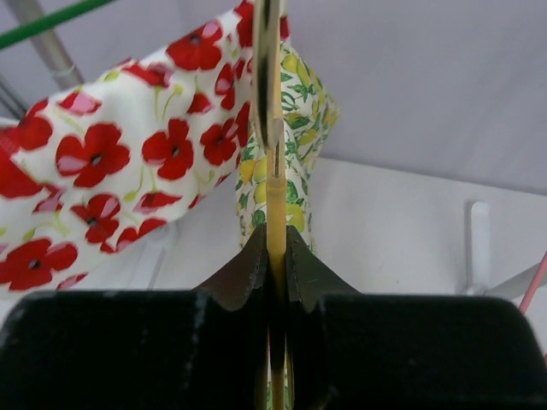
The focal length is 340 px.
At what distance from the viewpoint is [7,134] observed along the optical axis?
23.2 centimetres

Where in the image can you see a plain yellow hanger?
(275, 196)

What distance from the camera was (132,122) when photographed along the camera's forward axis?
291 millimetres

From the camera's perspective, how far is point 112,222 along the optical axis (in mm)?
324

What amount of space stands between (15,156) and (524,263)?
0.715 metres

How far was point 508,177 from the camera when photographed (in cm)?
61.6

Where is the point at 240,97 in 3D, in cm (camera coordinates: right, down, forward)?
(-4.2, -12.2, 38.1)

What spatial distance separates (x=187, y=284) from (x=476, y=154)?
1.809 ft

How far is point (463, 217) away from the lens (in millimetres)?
614

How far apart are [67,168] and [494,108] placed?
1.859ft

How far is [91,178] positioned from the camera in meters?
0.282

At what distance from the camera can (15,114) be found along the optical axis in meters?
0.751

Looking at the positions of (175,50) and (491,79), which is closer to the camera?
(175,50)

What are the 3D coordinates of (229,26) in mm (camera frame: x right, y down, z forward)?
(-46, -173, 322)

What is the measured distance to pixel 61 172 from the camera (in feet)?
0.849

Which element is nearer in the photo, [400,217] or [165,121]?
[165,121]

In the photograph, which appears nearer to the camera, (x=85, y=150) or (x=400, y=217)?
(x=85, y=150)

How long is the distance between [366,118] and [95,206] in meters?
0.445
